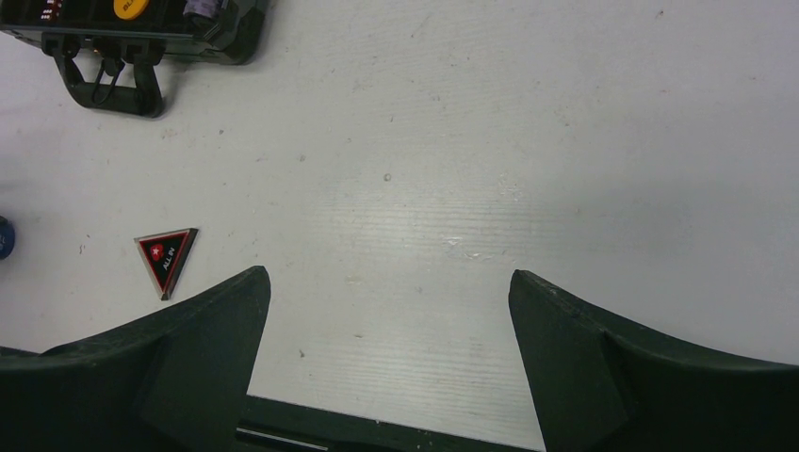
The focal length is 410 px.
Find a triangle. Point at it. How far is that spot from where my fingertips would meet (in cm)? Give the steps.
Where the fingertips would meet: pixel (388, 275), depth ≈ 14.9 cm
Triangle: pixel (165, 247), depth ≈ 36.8 cm
Ahead = object depth − fingertip depth = 36.8 − 14.9 = 21.9 cm
Right of the fingertips ≈ -20.6 cm
Down from the fingertips ≈ 0.2 cm
Total distance = √(ahead² + right² + down²) = √(21.9² + (-20.6)² + 0.2²) = 30.1 cm
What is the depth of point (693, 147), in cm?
24.5
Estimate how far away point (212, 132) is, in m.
0.375
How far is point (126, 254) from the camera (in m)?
0.392
